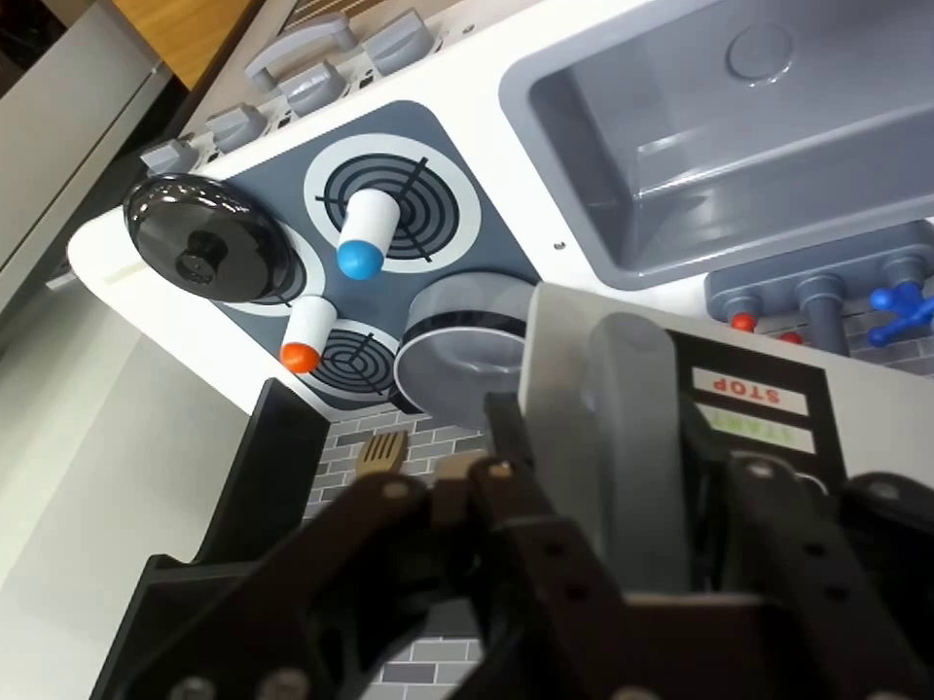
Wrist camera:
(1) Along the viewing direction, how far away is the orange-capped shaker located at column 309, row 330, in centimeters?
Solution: 54.4 centimeters.
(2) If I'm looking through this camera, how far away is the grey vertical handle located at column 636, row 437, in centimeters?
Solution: 15.3 centimeters.
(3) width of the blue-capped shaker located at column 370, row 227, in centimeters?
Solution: 3.3 centimeters.
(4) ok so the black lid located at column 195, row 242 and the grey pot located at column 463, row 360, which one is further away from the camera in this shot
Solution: The grey pot.
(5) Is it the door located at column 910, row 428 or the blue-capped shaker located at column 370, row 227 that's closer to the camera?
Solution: The door.
